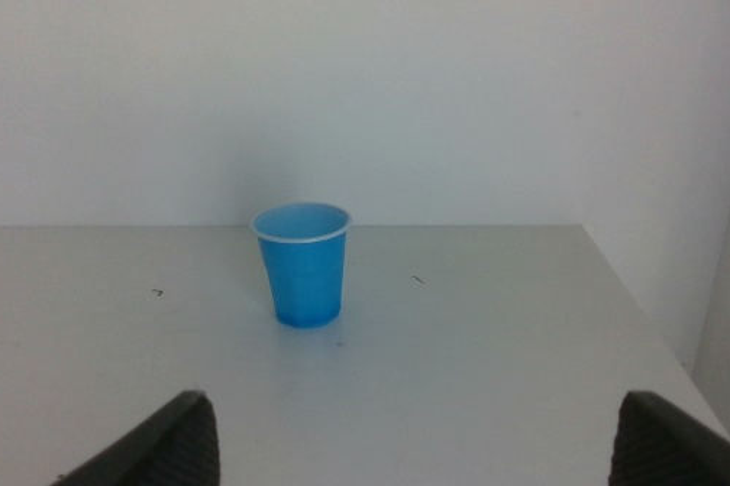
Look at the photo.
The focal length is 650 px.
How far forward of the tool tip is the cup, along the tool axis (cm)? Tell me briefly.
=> Something like 32.6 cm.
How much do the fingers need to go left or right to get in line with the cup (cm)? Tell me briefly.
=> Roughly 6.4 cm left.
